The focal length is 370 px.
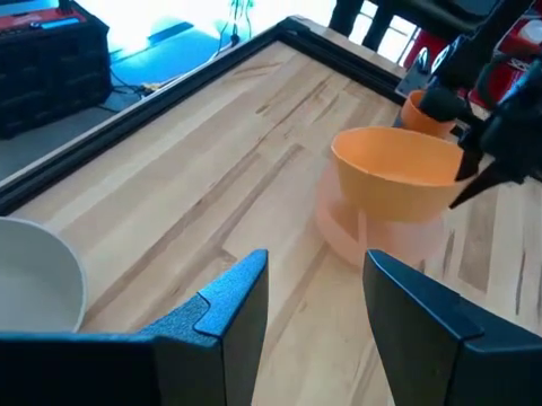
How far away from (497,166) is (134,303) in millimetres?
397

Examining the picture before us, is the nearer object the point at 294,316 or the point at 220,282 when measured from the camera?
the point at 220,282

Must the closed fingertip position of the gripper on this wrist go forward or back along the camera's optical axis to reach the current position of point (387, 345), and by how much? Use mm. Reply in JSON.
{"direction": "back", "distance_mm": 22}

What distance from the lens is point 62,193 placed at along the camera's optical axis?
435 millimetres

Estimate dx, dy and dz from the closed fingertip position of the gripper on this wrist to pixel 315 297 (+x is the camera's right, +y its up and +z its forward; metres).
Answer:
(0.040, -0.091, 0.322)

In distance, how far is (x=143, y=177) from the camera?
0.479 metres

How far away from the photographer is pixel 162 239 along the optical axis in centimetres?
42.9

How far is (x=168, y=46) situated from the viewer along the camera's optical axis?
2251 mm

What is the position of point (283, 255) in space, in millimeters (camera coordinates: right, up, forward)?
(16, -66, 457)

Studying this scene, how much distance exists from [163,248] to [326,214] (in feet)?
0.743

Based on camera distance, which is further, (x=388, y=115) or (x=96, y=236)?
(x=388, y=115)

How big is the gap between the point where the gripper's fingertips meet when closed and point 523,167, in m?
0.312

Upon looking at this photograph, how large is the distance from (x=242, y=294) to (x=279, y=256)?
38.4 centimetres

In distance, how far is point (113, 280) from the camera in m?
0.385

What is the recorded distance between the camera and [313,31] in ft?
2.835

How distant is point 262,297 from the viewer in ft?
0.284

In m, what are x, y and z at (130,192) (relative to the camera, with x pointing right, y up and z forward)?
(-0.175, 0.013, 0.459)

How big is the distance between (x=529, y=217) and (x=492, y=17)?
346 mm

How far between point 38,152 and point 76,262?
4.666 feet

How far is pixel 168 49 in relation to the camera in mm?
2233

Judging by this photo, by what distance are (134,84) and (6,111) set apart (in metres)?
0.662

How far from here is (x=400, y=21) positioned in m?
1.179

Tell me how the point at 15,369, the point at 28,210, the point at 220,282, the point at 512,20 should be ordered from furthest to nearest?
the point at 512,20 > the point at 28,210 > the point at 220,282 > the point at 15,369

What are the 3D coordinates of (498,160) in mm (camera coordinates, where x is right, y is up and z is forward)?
(232, 43, 365)

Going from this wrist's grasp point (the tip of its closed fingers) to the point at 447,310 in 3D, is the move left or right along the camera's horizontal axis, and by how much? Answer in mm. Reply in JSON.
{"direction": "right", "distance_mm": 20}

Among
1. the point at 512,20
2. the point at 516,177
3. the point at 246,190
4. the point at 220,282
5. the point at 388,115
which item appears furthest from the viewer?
the point at 388,115
